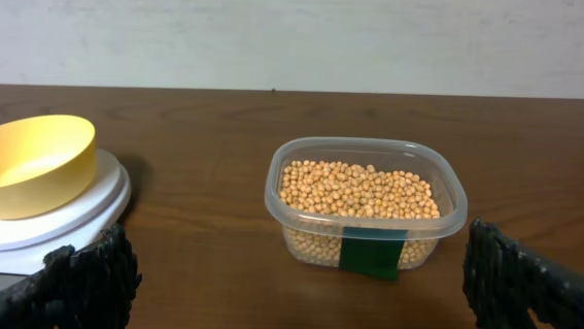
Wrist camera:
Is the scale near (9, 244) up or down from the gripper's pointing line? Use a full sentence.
In the gripper frame, the vertical direction toward the scale near (9, 244) is down.

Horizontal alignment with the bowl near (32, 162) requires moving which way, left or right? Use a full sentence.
With respect to the fingers, the bowl near (32, 162) is located on the left.

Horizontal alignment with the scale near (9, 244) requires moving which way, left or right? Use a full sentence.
With respect to the fingers, the scale near (9, 244) is located on the left.

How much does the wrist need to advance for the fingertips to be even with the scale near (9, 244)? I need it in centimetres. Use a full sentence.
The fingertips would draw level with the scale near (9, 244) after a forward move of 14.0 centimetres.

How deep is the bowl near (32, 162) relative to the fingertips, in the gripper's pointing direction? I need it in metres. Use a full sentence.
The along-axis distance from the fingertips to the bowl near (32, 162) works out to 0.223 metres.

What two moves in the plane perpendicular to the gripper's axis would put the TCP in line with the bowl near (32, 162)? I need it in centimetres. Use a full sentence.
The sideways and vertical offset from the gripper's axis to the bowl near (32, 162) is 26.6 centimetres left and 8.7 centimetres down.

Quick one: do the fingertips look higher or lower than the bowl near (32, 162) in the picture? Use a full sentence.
The fingertips are lower in the picture.

